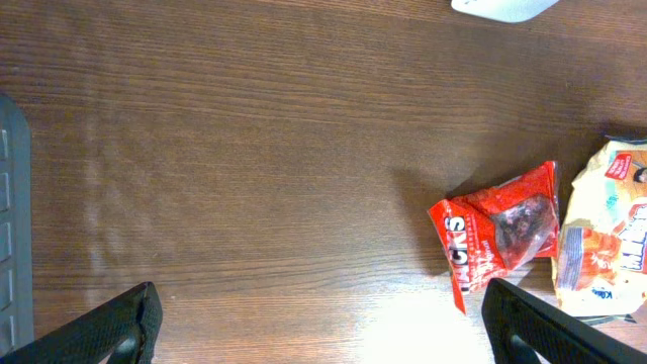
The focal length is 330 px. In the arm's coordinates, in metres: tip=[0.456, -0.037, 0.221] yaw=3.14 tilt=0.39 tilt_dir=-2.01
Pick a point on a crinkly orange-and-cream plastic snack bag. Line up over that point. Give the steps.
Crinkly orange-and-cream plastic snack bag: at (598, 264)
Going straight down, the gripper lands at: (282, 193)
Gap right in the picture ≈ 0.345 m
Gap up in the picture ≈ -0.079 m
Picture right, in the arm's axes = (cos(yaw), sin(yaw)) = (cos(3.14), sin(3.14)) = (-1.000, 0.002)
Picture up, in the arm's axes = (-sin(yaw), cos(yaw)) = (-0.002, -1.000)
Move = gap right × picture right + gap up × picture up = 0.345 × (-1.000, 0.002) + (-0.079) × (-0.002, -1.000) = (-0.345, 0.080) m
Target = tip + move = (0.456, -0.037) + (-0.345, 0.080) = (0.111, 0.043) m
Distance to move = √((-0.345)² + 0.080²) = 0.354 m
Lined up before the move (within 0.02 m)? 0.354 ≥ 0.02, so no
